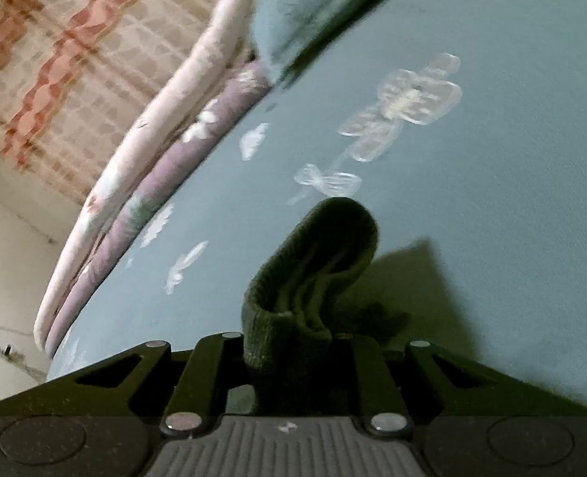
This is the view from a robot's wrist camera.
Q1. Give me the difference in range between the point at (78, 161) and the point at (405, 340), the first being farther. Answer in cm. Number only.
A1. 208.2

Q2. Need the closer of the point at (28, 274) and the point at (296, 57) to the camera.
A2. point at (296, 57)

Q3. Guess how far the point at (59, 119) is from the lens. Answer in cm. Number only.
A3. 205.8

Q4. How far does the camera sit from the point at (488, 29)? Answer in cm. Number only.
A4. 28.5

